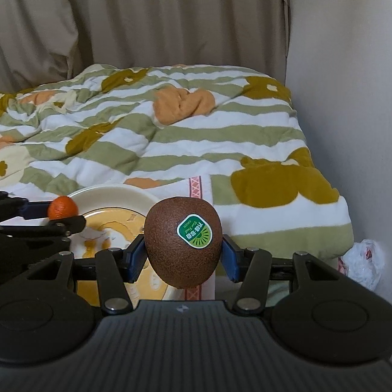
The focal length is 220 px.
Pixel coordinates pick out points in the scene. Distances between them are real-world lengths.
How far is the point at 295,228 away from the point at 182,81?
0.773 metres

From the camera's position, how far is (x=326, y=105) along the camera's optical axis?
2.282 ft

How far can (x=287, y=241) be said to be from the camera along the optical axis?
1.217ft

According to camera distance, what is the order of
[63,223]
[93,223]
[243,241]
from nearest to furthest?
[63,223] < [93,223] < [243,241]

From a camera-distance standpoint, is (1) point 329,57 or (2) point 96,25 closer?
(1) point 329,57

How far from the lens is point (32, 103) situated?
0.796m

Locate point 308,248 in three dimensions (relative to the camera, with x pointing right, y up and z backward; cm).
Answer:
(20.3, -9.5, -36.2)

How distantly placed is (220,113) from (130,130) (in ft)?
0.985

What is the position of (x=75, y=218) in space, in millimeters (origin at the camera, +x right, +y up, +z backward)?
(-120, -24, -203)

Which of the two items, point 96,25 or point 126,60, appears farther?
point 126,60

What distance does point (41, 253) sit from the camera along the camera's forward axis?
5.01 inches

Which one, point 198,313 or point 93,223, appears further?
point 93,223

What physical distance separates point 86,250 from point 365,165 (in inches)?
27.85

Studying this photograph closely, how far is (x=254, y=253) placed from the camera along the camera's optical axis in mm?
99

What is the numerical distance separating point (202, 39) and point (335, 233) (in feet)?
3.749

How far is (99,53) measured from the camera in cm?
102.4

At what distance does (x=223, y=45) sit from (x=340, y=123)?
0.788 meters

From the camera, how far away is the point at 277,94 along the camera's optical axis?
78.6 cm

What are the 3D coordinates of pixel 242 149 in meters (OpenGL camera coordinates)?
(0.129, 0.128, -0.604)

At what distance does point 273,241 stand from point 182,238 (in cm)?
30.3

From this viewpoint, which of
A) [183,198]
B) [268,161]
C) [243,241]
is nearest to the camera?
[183,198]

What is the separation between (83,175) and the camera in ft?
1.745

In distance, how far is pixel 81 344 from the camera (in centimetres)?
3.9
